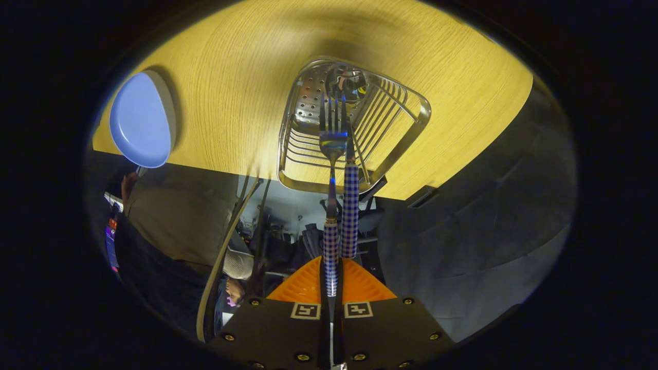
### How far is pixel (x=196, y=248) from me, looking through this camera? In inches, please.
10.1 inches.

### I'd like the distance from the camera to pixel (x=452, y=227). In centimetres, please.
64.2 centimetres.

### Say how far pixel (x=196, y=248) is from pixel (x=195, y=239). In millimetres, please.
23 millimetres.

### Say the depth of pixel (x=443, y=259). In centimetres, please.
63.0 centimetres.

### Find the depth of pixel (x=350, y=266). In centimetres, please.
11.5 centimetres.

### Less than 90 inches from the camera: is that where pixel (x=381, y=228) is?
Yep.

